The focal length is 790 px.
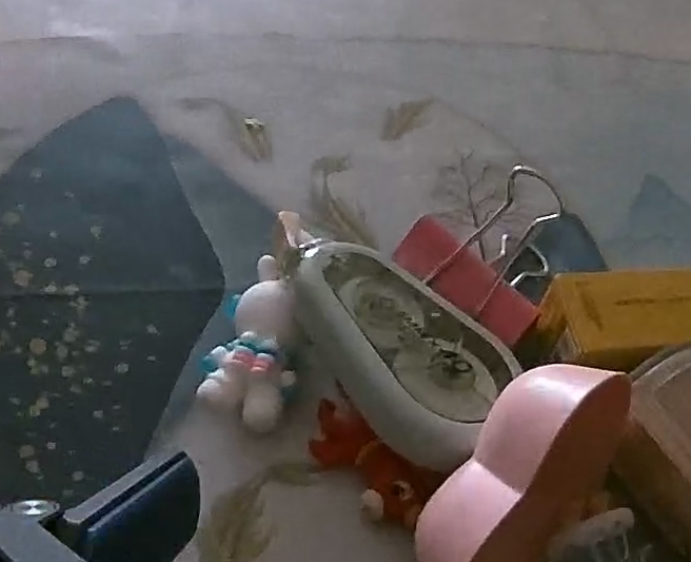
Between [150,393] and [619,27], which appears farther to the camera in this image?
[619,27]

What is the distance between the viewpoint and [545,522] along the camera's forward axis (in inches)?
7.42

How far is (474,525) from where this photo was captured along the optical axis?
17.7 centimetres

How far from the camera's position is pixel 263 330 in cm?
23.8

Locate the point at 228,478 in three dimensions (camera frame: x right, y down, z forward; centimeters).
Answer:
(-3.5, 5.7, 22.5)

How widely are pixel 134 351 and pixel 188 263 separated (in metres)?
0.040

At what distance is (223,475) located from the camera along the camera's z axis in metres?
0.226

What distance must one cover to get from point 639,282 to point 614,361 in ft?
0.100

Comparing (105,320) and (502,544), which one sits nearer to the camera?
(502,544)

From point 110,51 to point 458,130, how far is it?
161 millimetres

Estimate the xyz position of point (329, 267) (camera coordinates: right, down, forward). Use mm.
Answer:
(-5, -4, 236)

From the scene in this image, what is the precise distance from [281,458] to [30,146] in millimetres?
165

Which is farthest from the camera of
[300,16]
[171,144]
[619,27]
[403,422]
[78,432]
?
[619,27]

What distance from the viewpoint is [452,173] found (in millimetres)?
314

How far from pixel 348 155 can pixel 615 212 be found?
4.42 inches

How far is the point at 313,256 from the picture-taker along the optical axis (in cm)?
23.5

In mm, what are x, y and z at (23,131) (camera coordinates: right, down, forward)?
(-134, -60, 302)

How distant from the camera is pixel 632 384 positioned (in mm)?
211

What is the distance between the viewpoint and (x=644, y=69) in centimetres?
38.2

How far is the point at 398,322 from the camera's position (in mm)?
230

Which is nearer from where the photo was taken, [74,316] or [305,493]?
[305,493]

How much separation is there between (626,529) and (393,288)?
0.099 meters

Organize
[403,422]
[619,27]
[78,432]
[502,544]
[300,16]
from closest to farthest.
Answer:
1. [502,544]
2. [403,422]
3. [78,432]
4. [300,16]
5. [619,27]
